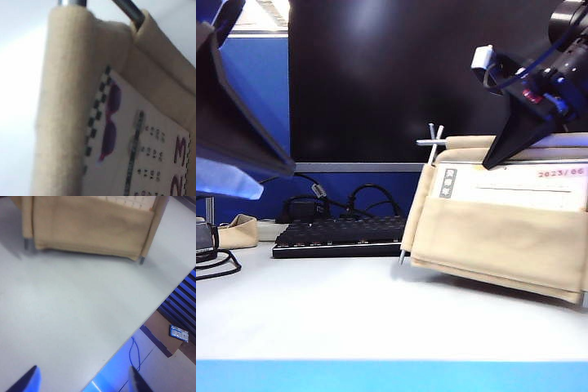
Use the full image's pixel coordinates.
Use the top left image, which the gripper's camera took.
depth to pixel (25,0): 30.1 cm
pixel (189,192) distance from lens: 20.3 cm
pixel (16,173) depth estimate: 25.2 cm
